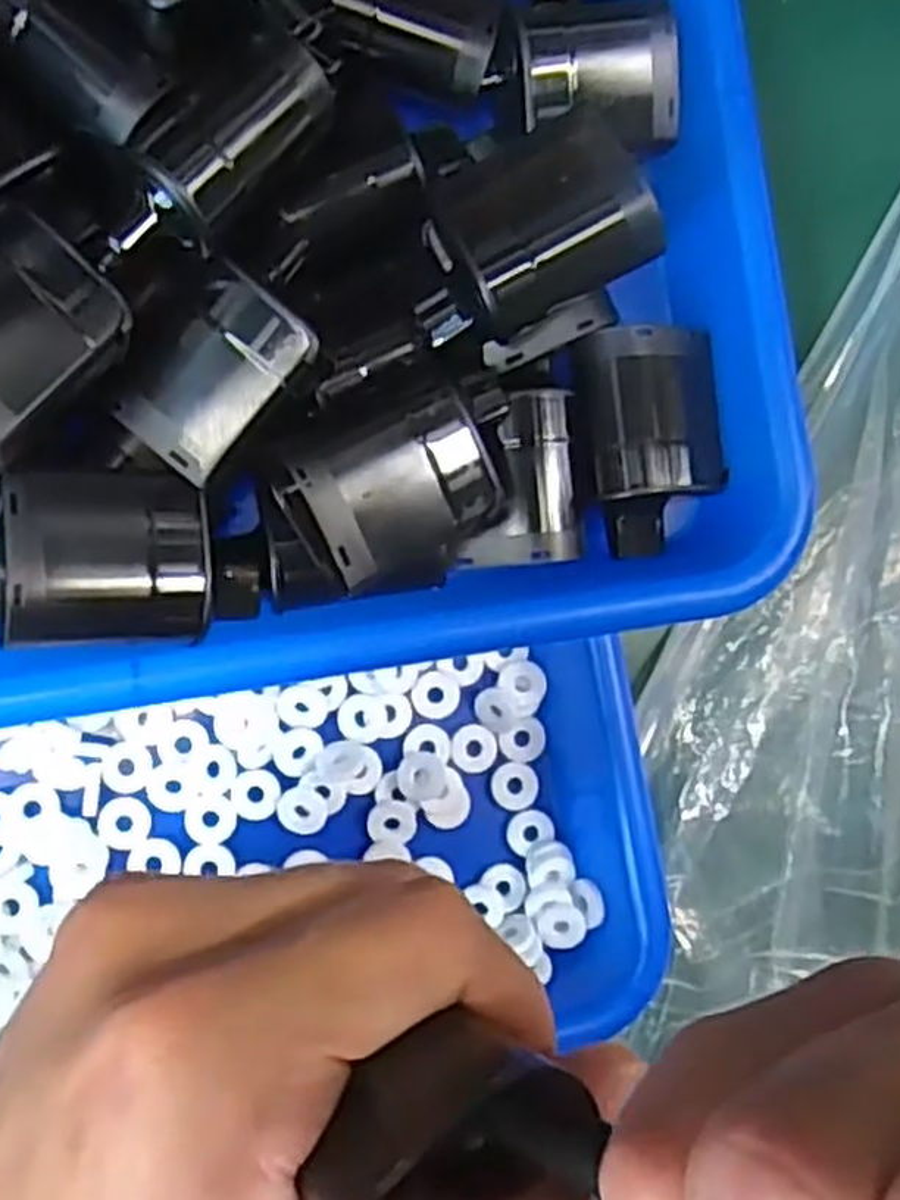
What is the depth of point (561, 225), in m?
0.212
